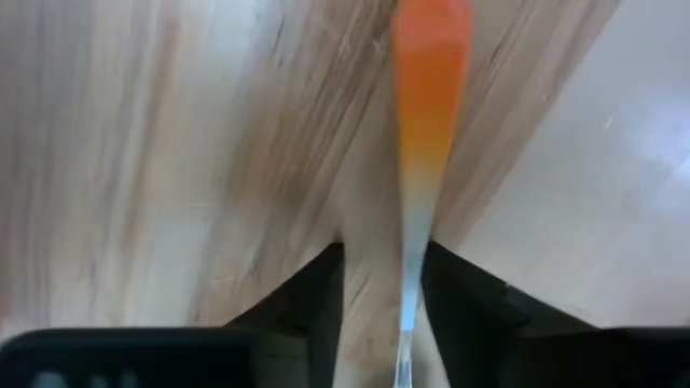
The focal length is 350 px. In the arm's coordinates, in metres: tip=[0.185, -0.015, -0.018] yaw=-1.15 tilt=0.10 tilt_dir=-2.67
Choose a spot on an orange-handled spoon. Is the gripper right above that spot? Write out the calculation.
Orange-handled spoon: pixel (425, 128)
Where the gripper would land: (380, 258)
Offset right in the image ≈ 0.008 m
Offset up in the image ≈ 0.044 m
Image right, in the arm's axes = (cos(yaw), sin(yaw)) = (cos(-1.15), sin(-1.15)) = (0.408, -0.913)
Image up, in the arm's axes = (-sin(yaw), cos(yaw)) = (0.913, 0.408)
Move = offset right × image right + offset up × image up = 0.008 × (0.408, -0.913) + 0.044 × (0.913, 0.408) = (0.043, 0.011) m
New position = tip + move = (0.185, -0.015) + (0.043, 0.011) = (0.228, -0.004) m
Length of the move = √(0.043² + 0.011²) = 0.044 m
Lined up (within 0.02 m)? 0.044 ≥ 0.02, so no
